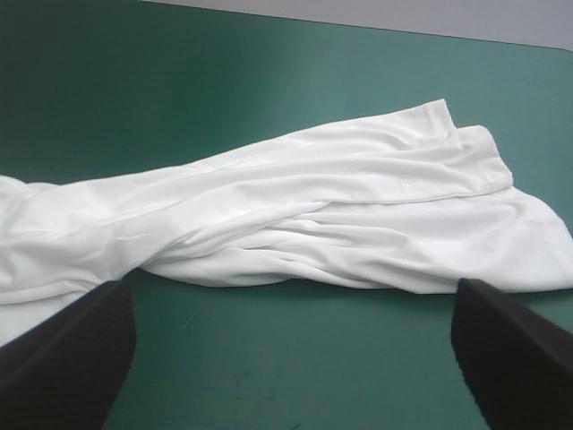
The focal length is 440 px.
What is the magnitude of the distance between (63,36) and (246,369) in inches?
19.44

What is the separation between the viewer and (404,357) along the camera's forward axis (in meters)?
0.30

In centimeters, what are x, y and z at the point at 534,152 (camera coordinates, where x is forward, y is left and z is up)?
(45.4, -25.2, 4.2)

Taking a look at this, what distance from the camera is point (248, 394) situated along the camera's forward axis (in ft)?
0.92

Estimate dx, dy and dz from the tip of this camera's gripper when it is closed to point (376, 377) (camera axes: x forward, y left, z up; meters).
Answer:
(0.170, -0.058, -0.088)

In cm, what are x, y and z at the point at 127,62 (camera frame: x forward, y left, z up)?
(53.7, 19.0, 15.9)

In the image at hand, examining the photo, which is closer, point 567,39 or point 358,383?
point 358,383

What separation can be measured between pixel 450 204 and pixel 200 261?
0.22 metres

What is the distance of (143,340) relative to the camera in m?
0.30

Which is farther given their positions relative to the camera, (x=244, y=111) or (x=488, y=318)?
(x=244, y=111)

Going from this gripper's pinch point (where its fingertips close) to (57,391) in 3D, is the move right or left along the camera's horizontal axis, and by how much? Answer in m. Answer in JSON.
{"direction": "left", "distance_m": 0.045}

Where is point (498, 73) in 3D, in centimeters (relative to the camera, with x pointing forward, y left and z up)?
(56.0, -26.7, 15.1)

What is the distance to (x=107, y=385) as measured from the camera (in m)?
0.11

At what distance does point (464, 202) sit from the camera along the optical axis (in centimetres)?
39.2

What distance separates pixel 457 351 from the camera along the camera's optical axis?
119 mm

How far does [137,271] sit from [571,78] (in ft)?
1.85

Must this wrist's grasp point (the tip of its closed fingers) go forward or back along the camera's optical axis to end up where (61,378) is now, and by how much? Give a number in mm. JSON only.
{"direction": "back", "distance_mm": 35}

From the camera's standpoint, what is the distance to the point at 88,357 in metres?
0.10

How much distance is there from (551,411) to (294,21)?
621 millimetres

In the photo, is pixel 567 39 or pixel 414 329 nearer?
pixel 414 329

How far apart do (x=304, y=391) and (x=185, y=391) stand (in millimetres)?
75

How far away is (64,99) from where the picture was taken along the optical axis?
47.9 cm

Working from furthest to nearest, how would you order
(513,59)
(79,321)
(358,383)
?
1. (513,59)
2. (358,383)
3. (79,321)

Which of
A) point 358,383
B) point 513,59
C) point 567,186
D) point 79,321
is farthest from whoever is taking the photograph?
point 513,59

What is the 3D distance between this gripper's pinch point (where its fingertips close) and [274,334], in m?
0.20

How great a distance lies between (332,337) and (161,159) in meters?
0.23

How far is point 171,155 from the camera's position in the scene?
0.43 metres
